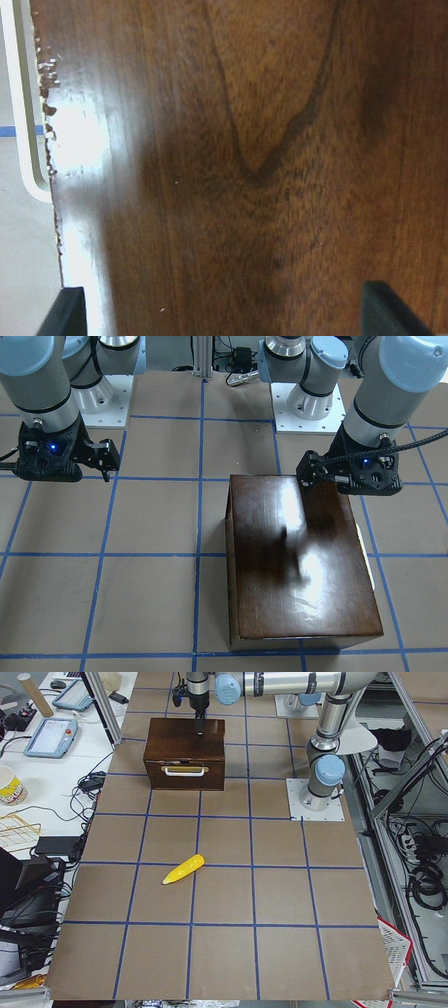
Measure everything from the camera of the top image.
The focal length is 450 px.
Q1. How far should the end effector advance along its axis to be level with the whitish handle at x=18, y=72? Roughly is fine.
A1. approx. 15cm

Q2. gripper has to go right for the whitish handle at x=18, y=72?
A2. no

